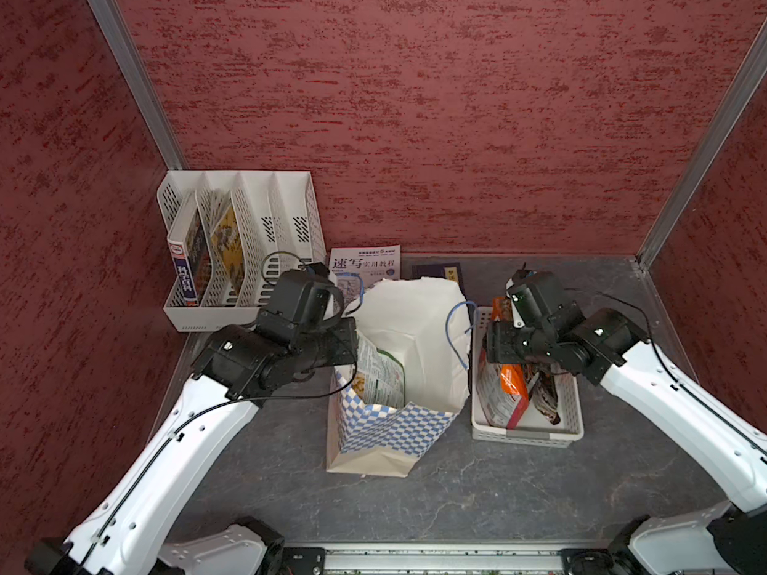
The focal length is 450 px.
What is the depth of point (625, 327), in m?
0.52
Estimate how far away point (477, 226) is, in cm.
119.7
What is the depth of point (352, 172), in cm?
106.8
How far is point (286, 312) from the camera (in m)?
0.50
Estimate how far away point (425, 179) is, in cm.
108.1
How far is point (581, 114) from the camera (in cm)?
94.9
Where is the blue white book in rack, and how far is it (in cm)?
(188, 242), 94.4 cm
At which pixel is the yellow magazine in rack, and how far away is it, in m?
(226, 235), 1.005 m
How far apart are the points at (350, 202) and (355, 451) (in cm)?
63.7
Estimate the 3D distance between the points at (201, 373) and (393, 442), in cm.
39.8
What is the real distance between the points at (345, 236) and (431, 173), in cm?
30.3
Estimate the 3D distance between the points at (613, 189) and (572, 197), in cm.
9.9
